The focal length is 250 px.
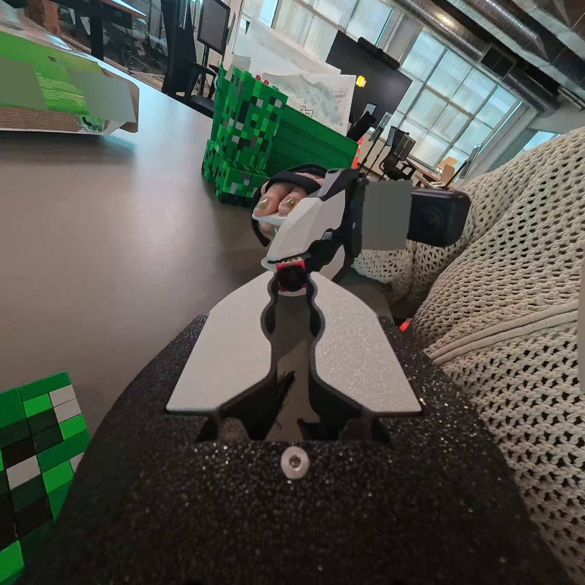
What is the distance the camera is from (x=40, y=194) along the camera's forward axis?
0.22 m

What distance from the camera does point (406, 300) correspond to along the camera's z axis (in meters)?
0.42

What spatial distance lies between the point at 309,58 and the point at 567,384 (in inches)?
25.59

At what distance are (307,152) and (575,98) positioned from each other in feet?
21.71

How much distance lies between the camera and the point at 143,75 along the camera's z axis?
11.265 ft

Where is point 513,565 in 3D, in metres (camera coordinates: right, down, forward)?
(0.034, 0.042, 0.038)

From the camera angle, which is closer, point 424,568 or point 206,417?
point 424,568

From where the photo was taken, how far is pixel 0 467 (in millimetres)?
91

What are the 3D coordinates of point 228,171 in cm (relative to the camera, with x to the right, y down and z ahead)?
(-8.4, -15.9, 32.3)

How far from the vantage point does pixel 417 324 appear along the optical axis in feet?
1.06

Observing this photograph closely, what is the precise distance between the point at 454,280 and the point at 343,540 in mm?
314

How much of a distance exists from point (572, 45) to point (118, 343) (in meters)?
5.96

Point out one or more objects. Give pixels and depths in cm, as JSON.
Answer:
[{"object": "tall green pixel-pattern lego build", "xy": [245, 136], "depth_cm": 32.9}, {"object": "dark table", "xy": [111, 237], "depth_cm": 21.5}, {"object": "green pixel-pattern lego block", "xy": [34, 449], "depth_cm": 9.7}, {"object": "green bin", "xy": [310, 145], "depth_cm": 48.4}, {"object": "cardboard box", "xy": [63, 104], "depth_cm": 26.6}]

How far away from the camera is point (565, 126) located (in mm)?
4347

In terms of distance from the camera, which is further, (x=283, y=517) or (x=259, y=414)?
(x=259, y=414)

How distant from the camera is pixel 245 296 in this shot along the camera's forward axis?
10.5cm

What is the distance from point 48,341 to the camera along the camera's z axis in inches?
5.52

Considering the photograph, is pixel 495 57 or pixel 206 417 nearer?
pixel 206 417
